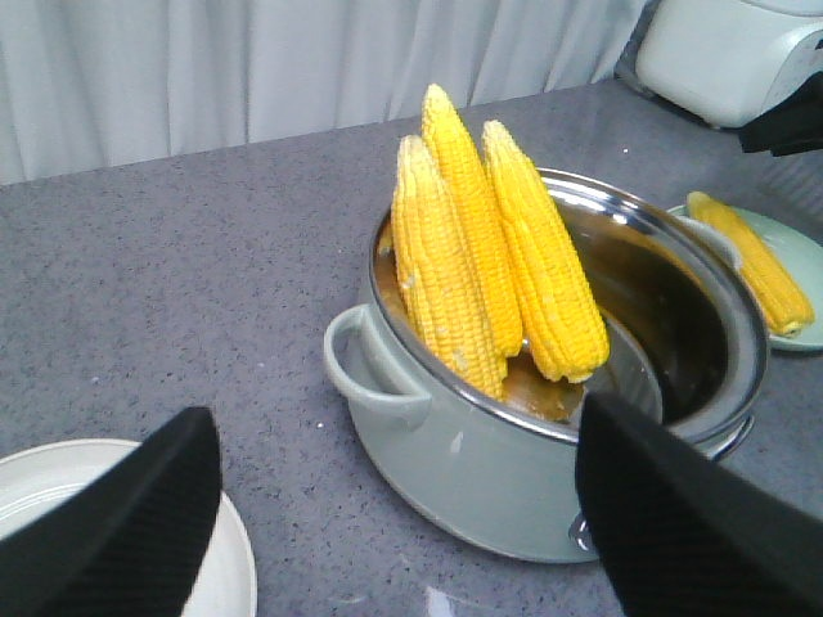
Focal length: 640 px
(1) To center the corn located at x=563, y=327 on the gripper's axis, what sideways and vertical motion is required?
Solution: 112 mm to the right and 107 mm down.
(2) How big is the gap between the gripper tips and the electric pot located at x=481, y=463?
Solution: 223 mm.
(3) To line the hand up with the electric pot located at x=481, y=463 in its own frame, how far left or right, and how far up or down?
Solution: 46 mm to the right and 136 mm down.
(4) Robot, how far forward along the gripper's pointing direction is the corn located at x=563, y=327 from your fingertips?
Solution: 272 mm.
